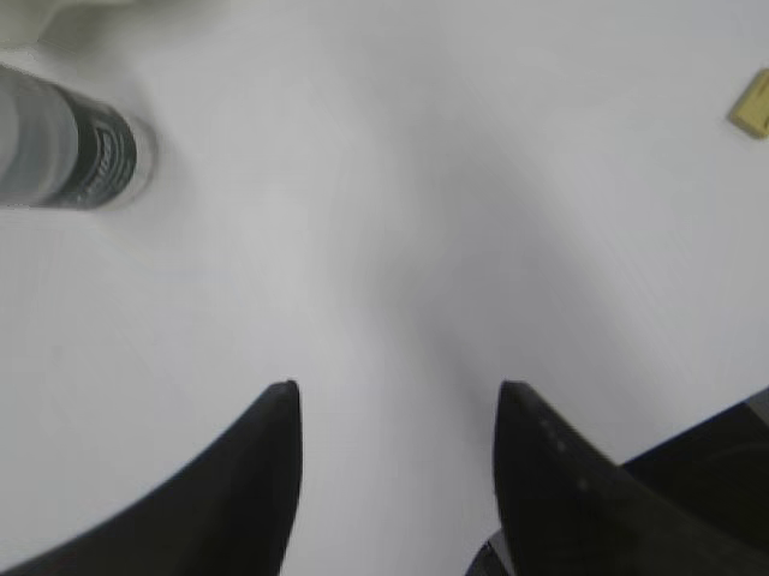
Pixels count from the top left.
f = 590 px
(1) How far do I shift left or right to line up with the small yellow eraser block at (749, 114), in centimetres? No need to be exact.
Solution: 18 cm right.
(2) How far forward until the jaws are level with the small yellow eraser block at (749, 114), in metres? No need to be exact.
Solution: 0.21 m forward.
